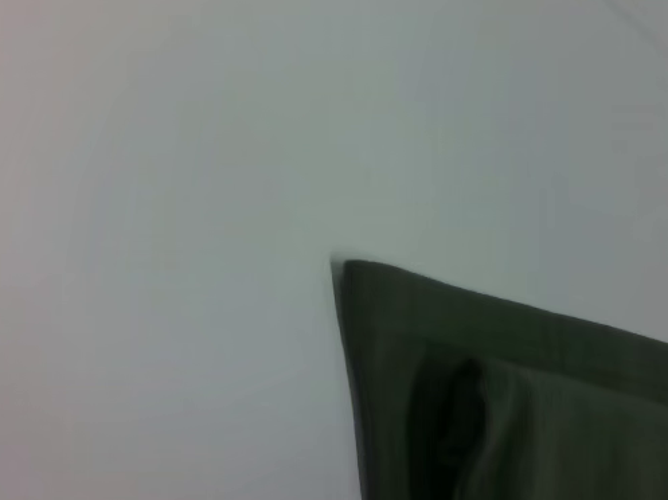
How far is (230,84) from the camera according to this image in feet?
0.74

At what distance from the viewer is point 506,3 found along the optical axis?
359 mm

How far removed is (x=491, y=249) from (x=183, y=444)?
14.6cm

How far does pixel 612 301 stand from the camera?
0.34m

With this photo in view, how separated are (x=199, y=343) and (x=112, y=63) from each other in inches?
2.81

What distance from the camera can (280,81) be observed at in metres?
0.24

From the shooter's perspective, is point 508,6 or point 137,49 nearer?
point 137,49

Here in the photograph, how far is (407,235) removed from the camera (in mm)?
259

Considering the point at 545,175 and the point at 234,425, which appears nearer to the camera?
the point at 234,425

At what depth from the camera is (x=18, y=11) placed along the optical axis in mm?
185

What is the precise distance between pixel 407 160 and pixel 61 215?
0.13m

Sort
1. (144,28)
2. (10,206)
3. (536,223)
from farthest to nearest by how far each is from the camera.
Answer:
(536,223), (144,28), (10,206)

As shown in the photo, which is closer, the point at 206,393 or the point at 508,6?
the point at 206,393

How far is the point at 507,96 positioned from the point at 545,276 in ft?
0.25

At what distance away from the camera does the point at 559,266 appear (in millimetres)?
319

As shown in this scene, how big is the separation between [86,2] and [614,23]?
32.5 cm

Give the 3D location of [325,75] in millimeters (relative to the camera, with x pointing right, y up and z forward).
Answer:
(-3, 54, 256)

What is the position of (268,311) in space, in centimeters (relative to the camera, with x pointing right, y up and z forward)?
(-1.7, -1.6, 21.1)

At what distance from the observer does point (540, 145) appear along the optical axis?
340mm

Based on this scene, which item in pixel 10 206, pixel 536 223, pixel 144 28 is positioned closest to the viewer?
pixel 10 206

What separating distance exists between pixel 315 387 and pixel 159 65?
9.3cm

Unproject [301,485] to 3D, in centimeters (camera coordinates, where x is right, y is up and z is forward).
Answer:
(-0.8, -5.8, 20.2)

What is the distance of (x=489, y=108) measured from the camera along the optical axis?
12.60 inches
